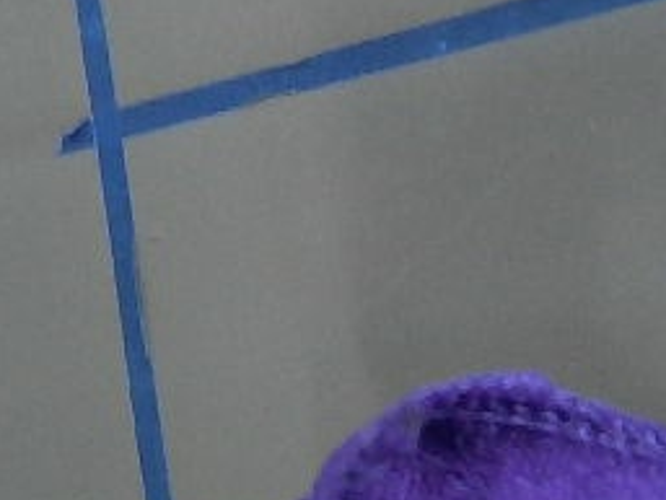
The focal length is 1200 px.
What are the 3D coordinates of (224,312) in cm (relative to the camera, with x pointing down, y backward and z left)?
(1.9, -36.5, 3.3)

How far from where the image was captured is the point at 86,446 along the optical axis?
38.4cm

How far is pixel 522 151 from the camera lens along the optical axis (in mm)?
328

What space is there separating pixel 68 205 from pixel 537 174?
6.06 inches

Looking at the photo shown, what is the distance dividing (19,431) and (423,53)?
180 mm

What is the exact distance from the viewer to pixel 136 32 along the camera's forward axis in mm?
379

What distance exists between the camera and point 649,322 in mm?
313

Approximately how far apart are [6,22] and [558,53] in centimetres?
18.6

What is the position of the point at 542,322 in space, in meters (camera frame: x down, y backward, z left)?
(0.020, -0.325, -0.057)

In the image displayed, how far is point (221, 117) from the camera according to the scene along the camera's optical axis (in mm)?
366

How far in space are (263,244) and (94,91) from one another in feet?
0.255

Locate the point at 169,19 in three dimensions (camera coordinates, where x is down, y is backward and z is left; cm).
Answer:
(-7.2, -37.4, 5.1)

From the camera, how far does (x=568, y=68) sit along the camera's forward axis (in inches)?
12.69

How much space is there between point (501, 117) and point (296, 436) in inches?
4.36

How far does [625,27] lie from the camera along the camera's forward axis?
316 millimetres

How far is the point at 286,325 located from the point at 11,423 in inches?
4.13

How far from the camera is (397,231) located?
0.343 m

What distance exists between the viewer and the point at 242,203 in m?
0.363
